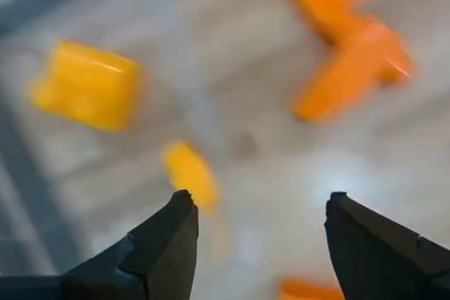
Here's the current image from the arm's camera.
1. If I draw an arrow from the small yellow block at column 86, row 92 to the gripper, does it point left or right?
right
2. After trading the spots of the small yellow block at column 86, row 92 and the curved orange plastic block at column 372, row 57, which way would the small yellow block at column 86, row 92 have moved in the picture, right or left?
right
